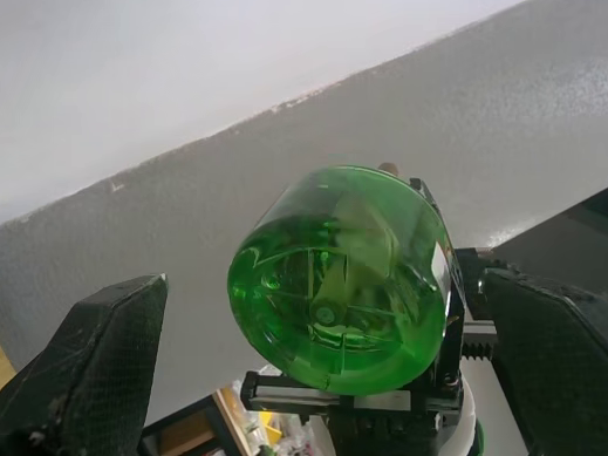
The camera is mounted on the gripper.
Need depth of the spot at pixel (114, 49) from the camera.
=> 289 mm
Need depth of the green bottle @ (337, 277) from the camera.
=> 87 mm
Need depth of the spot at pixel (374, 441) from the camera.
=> 162 mm
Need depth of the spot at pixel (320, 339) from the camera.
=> 92 mm
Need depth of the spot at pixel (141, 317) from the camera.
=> 88 mm
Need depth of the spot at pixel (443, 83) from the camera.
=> 680 mm
